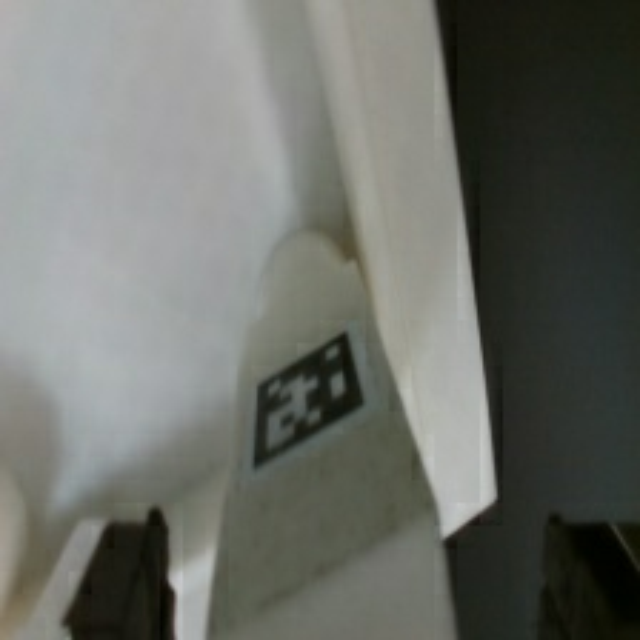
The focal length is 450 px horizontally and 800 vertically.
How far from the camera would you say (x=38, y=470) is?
14.8 centimetres

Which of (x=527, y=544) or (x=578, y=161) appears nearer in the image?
(x=578, y=161)

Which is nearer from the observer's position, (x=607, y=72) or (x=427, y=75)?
(x=427, y=75)

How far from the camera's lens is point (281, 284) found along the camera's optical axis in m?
0.130

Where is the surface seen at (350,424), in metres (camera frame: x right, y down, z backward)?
(0.004, 0.010, -0.075)

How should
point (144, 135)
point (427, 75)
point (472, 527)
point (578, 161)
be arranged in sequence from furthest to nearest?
point (472, 527), point (578, 161), point (144, 135), point (427, 75)

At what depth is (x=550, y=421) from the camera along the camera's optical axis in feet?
0.563

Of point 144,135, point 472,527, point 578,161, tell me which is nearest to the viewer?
point 144,135

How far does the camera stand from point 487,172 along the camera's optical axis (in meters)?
0.150

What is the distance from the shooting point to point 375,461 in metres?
0.067

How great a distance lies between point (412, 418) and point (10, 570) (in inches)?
5.20

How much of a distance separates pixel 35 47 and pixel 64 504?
82 millimetres

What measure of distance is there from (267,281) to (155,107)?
0.043m

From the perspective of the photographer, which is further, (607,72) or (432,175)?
(607,72)

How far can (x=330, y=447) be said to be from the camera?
0.073m

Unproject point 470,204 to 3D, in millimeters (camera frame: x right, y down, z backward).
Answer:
(49, -21, -152)

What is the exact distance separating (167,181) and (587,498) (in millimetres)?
171

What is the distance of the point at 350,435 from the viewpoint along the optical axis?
0.073 metres

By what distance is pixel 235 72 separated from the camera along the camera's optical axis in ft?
0.437

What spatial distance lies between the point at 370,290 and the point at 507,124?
0.063 m

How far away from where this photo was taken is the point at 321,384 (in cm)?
8.6

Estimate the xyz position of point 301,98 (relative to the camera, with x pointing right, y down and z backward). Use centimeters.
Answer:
(-0.7, -3.7, -13.7)

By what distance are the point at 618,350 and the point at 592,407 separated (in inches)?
0.59
